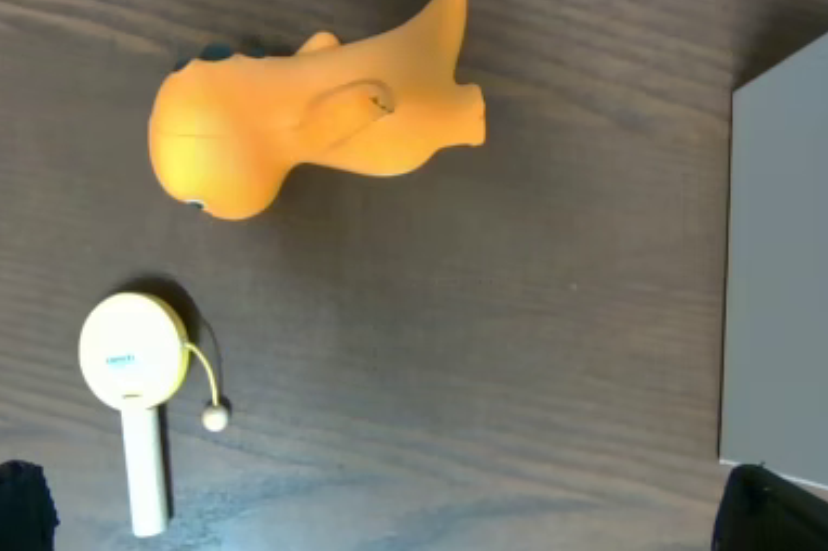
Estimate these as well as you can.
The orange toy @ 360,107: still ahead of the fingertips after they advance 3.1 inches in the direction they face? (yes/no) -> Yes.
